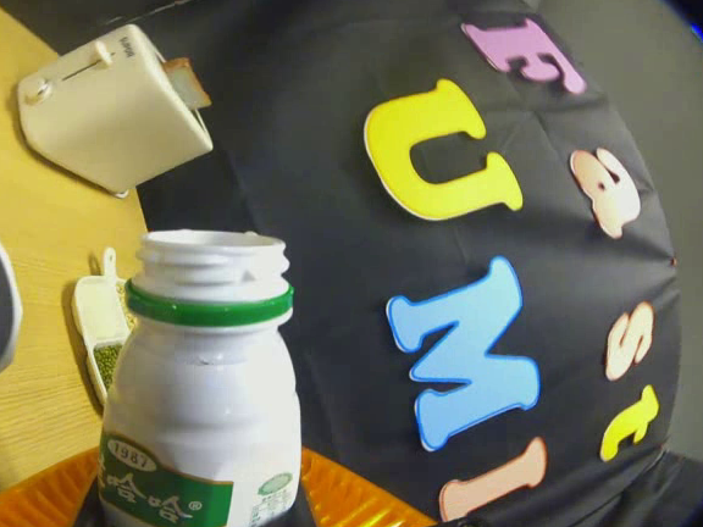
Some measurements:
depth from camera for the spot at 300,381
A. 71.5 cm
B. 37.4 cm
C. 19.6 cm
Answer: A.
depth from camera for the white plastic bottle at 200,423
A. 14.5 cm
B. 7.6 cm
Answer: B.
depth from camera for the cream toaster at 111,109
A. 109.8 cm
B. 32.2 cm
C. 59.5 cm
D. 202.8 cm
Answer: B.
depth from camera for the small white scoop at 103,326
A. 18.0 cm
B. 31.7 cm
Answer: B.
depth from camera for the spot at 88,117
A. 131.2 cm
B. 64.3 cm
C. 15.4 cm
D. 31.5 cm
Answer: D.
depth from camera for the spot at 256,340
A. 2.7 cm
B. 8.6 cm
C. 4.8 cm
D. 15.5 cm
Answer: B.
